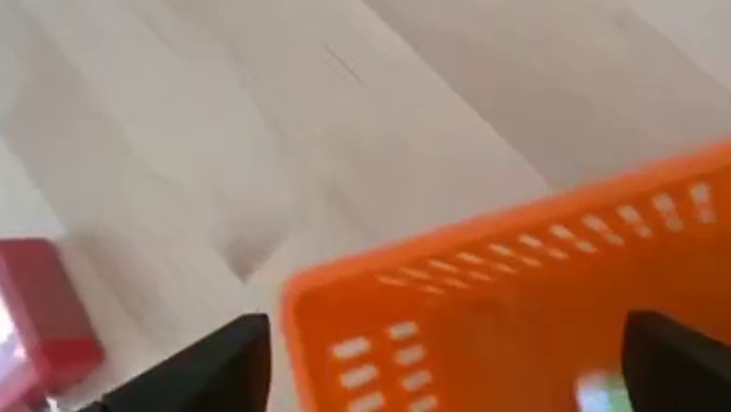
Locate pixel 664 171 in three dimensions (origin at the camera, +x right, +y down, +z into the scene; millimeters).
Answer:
(54, -6, 121)

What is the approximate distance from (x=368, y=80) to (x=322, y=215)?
0.044 metres

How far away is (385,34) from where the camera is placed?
21.0 centimetres

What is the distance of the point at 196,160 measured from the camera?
24.1cm

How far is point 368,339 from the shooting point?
17.5 cm

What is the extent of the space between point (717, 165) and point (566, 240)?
1.71 inches

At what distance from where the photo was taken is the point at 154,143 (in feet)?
0.820

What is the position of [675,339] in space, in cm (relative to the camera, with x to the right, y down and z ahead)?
(4.2, 1.8, 9.1)

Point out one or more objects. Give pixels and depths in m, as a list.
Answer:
- orange bin (561, 326): 0.184 m

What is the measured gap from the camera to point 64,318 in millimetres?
253

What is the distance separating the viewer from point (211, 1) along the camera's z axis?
23.9 cm

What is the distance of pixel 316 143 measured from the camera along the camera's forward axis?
220mm

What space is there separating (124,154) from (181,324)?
67 millimetres

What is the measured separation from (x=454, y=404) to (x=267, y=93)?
0.116 metres

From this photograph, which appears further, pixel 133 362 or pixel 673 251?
pixel 133 362

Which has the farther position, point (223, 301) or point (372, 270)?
point (223, 301)

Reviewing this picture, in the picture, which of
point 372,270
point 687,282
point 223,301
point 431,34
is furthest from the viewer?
point 223,301

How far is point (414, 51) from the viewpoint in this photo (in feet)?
0.674
